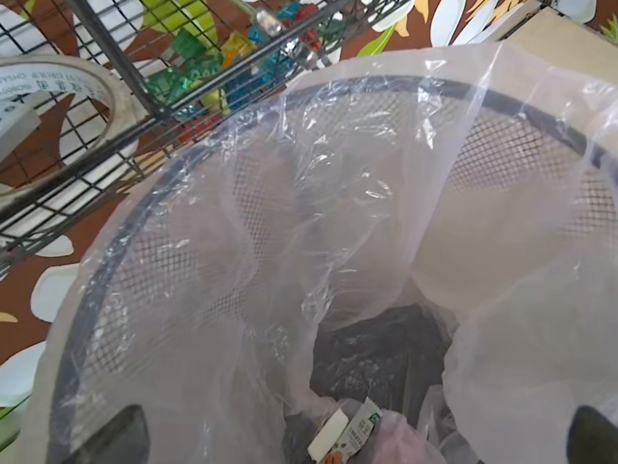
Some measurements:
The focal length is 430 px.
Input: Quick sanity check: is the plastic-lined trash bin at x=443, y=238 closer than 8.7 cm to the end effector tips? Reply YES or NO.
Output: NO.
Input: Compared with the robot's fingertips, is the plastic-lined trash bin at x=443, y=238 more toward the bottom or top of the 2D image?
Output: Top.
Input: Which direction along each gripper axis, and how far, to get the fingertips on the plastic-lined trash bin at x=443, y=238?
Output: 5.0 cm right; 4.6 cm down; 14.7 cm forward.
